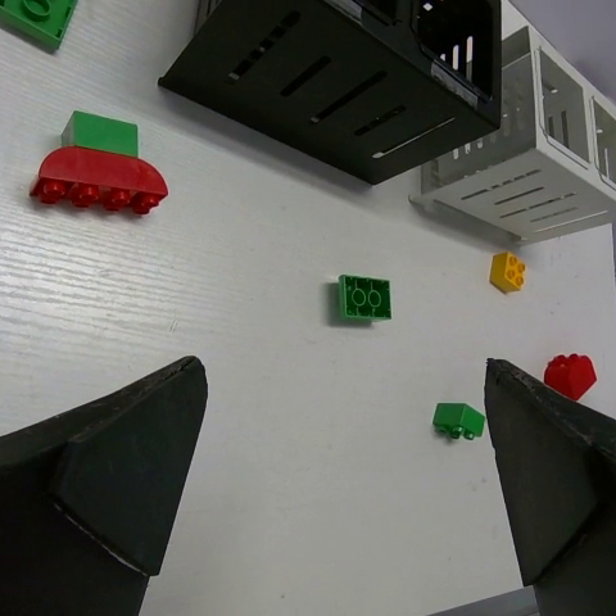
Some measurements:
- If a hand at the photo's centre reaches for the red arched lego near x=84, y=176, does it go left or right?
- Left.
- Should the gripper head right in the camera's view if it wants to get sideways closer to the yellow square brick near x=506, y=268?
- Yes.
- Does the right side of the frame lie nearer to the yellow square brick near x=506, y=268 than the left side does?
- Yes.
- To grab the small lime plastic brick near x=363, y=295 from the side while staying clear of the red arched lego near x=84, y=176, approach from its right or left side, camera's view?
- Right.
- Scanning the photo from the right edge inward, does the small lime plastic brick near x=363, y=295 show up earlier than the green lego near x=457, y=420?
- No.
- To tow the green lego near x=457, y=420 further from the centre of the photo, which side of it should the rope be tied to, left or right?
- Right.
